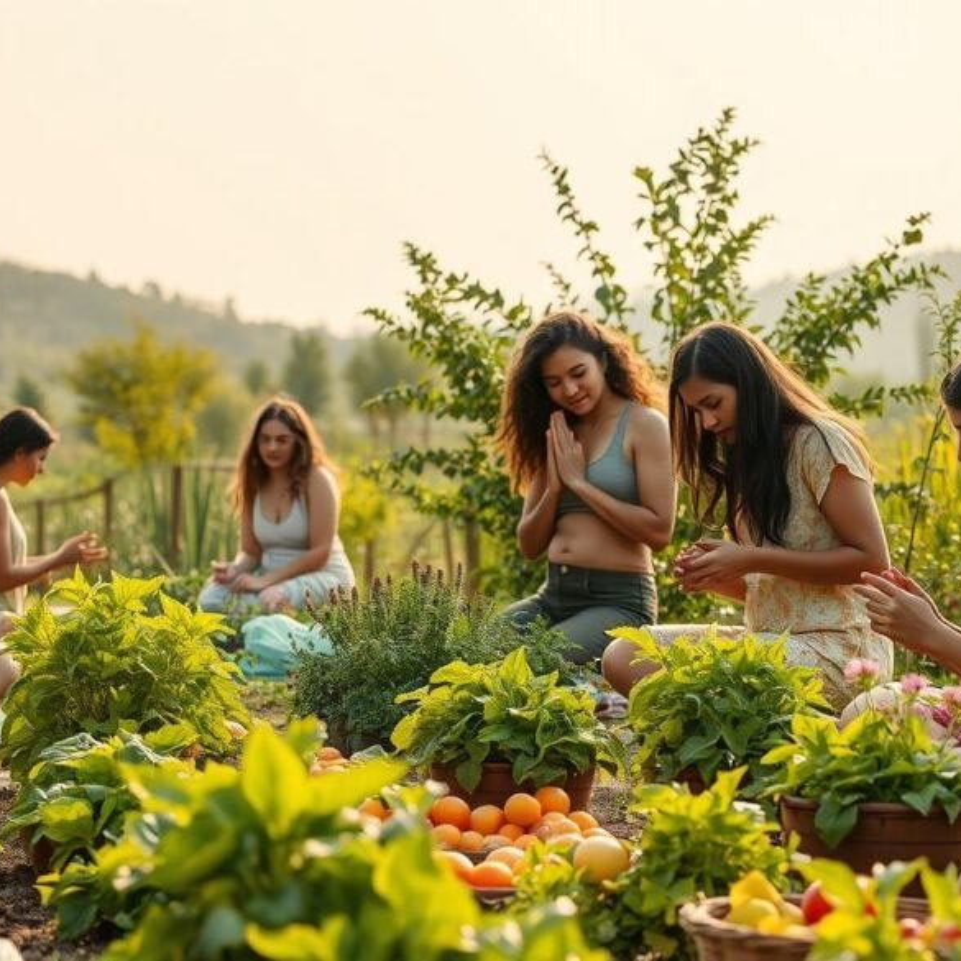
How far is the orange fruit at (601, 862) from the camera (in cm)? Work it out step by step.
Endpoints: (571, 859), (630, 859)
Real size ≈ 11.0 cm
Apparent size = 630 − 571 = 59 px
Focal length ≈ 1660 px
Distance = focal length × real size ÷ apparent size = 1660 × 11.0 ÷ 59 = 309.5 cm
